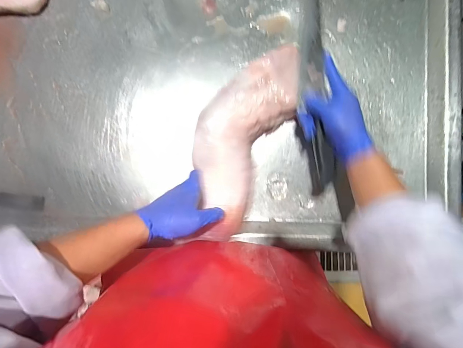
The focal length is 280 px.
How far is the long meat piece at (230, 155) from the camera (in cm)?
49.4
